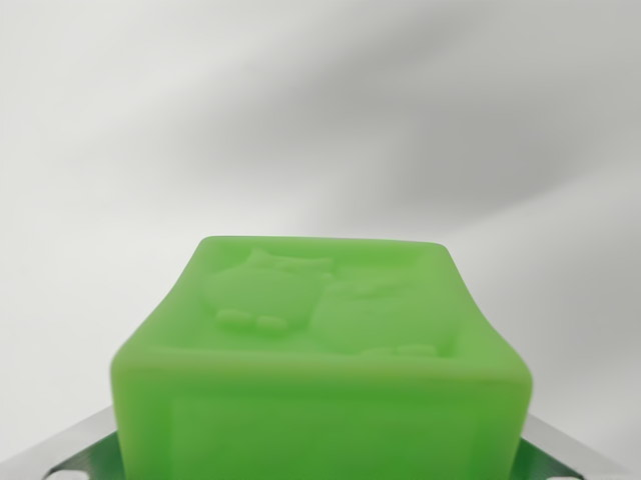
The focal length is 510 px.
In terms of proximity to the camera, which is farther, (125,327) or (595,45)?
(125,327)

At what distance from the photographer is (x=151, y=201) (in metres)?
0.232

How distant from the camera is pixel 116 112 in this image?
0.220 metres

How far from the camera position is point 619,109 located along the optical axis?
0.218 meters

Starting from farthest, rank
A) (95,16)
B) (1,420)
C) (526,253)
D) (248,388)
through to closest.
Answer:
1. (1,420)
2. (526,253)
3. (95,16)
4. (248,388)

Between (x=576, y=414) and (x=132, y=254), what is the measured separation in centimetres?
23.6

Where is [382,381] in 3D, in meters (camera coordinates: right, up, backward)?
(0.008, -0.020, -0.071)

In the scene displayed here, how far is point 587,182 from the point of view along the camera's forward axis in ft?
0.746

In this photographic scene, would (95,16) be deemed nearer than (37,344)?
Yes

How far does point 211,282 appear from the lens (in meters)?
0.089

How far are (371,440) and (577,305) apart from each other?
0.205 m

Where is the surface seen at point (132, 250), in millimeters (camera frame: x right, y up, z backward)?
(-91, -4, -239)

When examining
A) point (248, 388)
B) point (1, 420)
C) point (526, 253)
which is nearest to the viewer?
point (248, 388)

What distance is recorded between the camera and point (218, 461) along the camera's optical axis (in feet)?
0.253

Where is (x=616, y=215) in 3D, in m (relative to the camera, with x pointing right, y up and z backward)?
(0.131, 0.012, -0.232)

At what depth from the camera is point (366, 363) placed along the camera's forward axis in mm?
71

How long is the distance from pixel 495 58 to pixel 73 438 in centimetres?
20.1

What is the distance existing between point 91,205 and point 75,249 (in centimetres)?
2.3

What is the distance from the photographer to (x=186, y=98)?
21.8cm

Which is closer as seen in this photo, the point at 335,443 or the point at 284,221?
the point at 335,443

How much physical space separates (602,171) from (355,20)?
12.7cm

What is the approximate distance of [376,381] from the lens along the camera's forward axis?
0.071 m

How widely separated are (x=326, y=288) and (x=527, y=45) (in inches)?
6.77
